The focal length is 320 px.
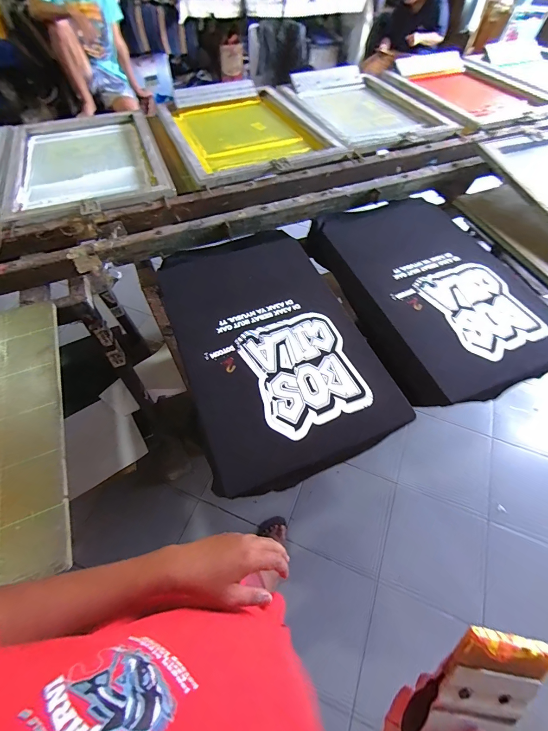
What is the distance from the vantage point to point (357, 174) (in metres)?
1.030

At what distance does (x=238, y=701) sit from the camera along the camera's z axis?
0.263 metres

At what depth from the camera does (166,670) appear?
0.779ft

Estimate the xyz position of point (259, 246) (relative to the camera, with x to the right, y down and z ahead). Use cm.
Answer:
(-4.2, -34.2, 90.9)

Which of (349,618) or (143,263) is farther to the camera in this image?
(349,618)

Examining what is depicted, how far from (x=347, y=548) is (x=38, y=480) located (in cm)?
118.8

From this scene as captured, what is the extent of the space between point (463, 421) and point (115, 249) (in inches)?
64.93

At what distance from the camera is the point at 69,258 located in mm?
782

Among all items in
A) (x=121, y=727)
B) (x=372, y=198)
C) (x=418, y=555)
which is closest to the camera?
(x=121, y=727)

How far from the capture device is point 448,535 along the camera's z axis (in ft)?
4.397

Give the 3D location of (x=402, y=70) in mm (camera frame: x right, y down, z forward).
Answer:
(596, -1369, 1464)

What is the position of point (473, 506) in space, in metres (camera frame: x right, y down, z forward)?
(0.890, 0.629, 1.409)

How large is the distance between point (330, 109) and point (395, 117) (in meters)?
0.250

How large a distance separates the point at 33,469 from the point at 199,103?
4.773 ft

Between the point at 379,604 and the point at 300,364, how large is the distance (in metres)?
1.107

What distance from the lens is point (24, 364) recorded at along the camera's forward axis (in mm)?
662

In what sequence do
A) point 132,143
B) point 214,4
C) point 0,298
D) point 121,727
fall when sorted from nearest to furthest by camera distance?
point 121,727, point 0,298, point 132,143, point 214,4

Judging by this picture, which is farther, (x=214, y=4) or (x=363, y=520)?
(x=214, y=4)

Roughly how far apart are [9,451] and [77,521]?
0.773 metres

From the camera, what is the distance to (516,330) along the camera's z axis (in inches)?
29.11

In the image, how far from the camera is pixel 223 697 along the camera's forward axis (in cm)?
25.0

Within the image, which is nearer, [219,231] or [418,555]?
[219,231]

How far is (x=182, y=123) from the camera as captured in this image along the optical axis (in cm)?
120.3
